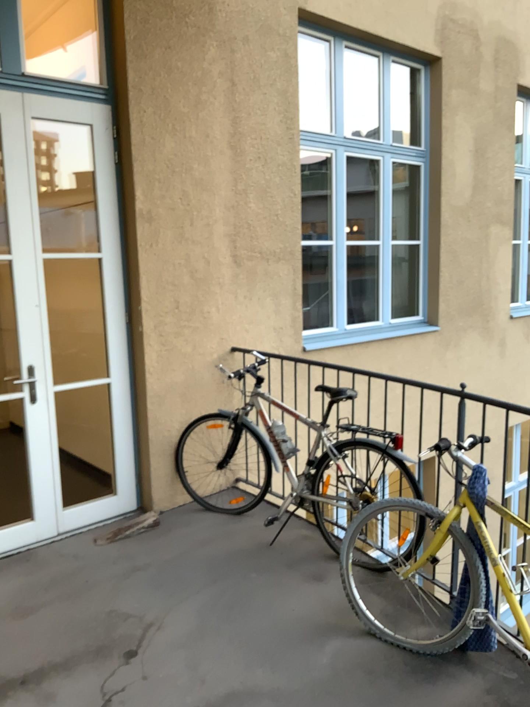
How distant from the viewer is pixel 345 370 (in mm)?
3176

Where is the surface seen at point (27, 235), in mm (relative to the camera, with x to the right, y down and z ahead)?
(-1339, -629, 3359)

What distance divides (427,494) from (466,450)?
259mm

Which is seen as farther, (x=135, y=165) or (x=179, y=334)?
(x=179, y=334)

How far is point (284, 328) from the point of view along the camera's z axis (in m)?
4.48

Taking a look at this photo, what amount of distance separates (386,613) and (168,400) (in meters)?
1.92

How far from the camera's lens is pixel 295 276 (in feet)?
14.7

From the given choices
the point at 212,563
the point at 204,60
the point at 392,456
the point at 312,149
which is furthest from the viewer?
the point at 312,149

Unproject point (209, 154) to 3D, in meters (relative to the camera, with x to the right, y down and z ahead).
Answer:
(-0.36, -1.27, 3.95)

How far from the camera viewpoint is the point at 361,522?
270 cm

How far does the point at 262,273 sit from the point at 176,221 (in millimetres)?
792

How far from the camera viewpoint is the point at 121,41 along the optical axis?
3.48 metres

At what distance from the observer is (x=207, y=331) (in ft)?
13.3

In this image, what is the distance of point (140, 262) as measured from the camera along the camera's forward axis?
12.1 ft

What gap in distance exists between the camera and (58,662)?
244cm

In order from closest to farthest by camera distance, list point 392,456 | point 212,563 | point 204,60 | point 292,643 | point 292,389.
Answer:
1. point 292,643
2. point 392,456
3. point 212,563
4. point 204,60
5. point 292,389

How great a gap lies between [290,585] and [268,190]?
8.80 ft

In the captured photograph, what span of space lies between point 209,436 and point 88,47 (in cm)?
283

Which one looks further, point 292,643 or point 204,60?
point 204,60

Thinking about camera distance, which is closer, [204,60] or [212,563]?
[212,563]

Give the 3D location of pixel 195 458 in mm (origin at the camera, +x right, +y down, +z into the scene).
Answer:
(-466, 773, 4066)

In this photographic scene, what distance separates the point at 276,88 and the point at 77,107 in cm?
146

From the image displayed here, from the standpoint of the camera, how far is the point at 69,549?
3.45 m
